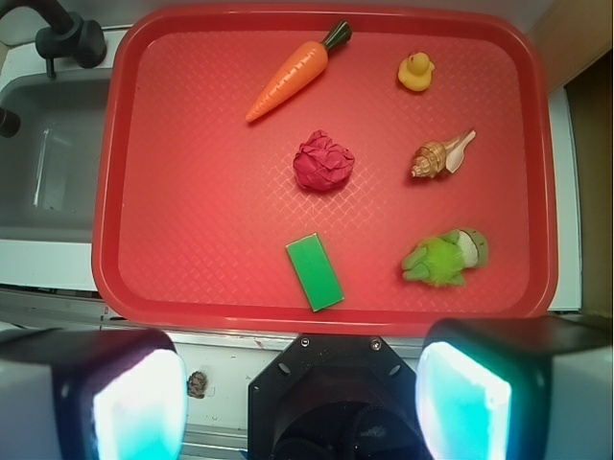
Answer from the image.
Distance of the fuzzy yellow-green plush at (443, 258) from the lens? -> 10.3 inches
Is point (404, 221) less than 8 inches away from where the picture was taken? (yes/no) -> no
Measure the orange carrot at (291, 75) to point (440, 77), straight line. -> 6.1 inches
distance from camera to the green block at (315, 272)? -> 11.1 inches
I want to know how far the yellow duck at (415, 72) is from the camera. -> 11.9 inches
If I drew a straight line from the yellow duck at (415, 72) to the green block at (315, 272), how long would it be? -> 8.6 inches
